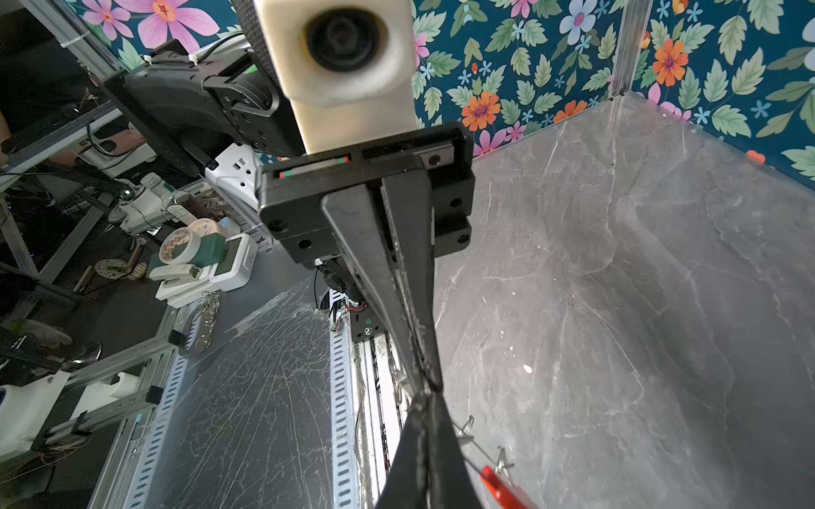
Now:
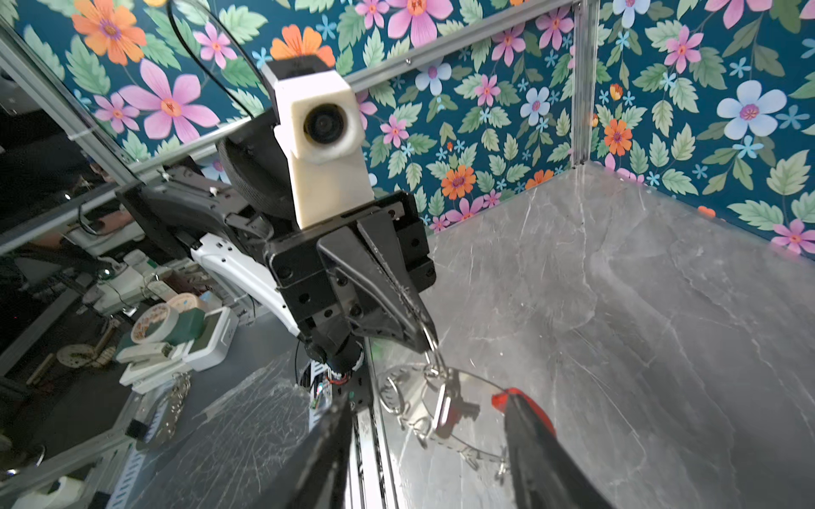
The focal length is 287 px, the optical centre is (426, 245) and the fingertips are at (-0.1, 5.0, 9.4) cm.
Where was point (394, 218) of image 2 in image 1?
[435, 166]
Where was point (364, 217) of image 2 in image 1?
[393, 176]
